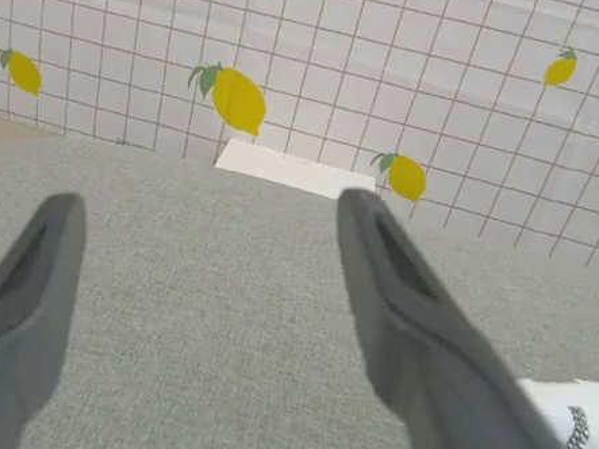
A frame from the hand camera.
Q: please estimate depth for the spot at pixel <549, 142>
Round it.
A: 92 cm
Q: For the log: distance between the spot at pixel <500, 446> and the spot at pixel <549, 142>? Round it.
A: 90 cm
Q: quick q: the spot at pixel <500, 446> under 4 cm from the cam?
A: nope
